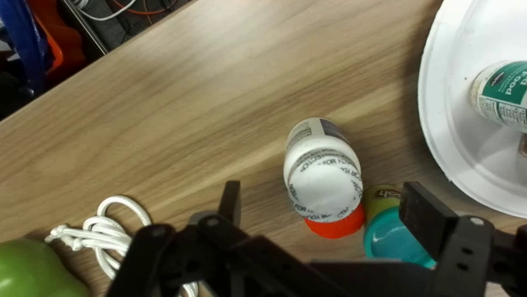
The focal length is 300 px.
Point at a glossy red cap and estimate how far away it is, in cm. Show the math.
Position in the image: (332, 230)
Opposite edges: (312, 230), (364, 216)
Size in pixels = √((364 - 312)² + (230 - 216)²) = 54 px
True size ≈ 3.9 cm
Distance from the camera = focal length × true size / size in pixels = 300 × 3.9 / 54 = 21.7 cm
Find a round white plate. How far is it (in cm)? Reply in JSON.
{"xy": [476, 37], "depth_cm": 20.5}
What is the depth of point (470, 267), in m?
0.09
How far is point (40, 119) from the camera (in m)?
0.26
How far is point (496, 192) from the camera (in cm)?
21.9
